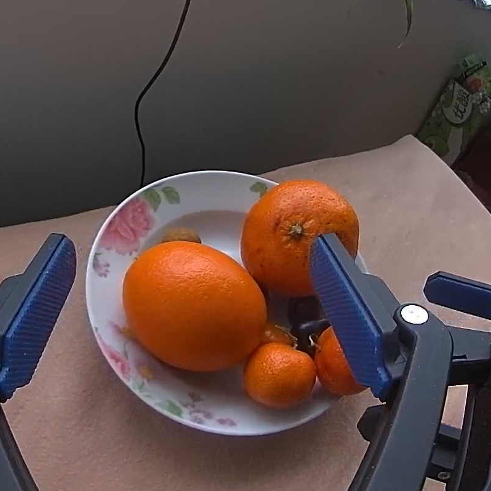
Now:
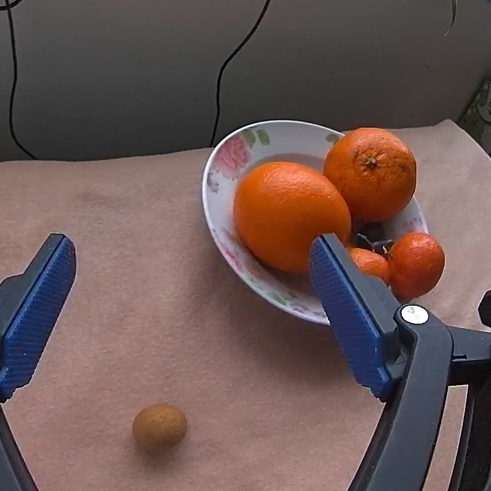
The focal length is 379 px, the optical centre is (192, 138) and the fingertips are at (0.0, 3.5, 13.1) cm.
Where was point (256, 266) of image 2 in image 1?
[151, 365]
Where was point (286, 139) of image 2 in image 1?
[201, 195]
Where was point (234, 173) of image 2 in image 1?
[133, 246]
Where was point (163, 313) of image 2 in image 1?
[52, 413]
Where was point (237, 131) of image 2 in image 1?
[139, 192]
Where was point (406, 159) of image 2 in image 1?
[343, 222]
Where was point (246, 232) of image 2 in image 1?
[137, 328]
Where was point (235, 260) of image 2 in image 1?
[121, 364]
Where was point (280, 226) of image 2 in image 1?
[169, 328]
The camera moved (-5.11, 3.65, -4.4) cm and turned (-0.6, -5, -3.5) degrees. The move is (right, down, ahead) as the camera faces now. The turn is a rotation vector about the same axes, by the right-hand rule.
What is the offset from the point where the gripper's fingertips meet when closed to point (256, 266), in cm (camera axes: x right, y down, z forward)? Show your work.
In image 1: (151, 365)
Lens distortion: too large to triangulate
Depth ~ 21.6 cm
Right of the camera ~ 3.8 cm
Down from the camera ~ 7.7 cm
From the fingertips = (right, down, depth) - fingertips = (3.8, 7.7, 21.6) - (0.0, 3.5, 13.1) = (3.8, 4.2, 8.5) cm
If I closed now, would that point be between the fingertips? no
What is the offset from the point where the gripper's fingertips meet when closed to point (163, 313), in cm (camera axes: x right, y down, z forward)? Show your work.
In image 1: (52, 413)
Lens distortion: too large to triangulate
Depth ~ 20.2 cm
Right of the camera ~ -1.7 cm
Down from the camera ~ 10.1 cm
From the fingertips = (right, down, depth) - fingertips = (-1.7, 10.1, 20.2) - (0.0, 3.5, 13.1) = (-1.7, 6.6, 7.1) cm
If I closed now, would that point be between the fingertips? no
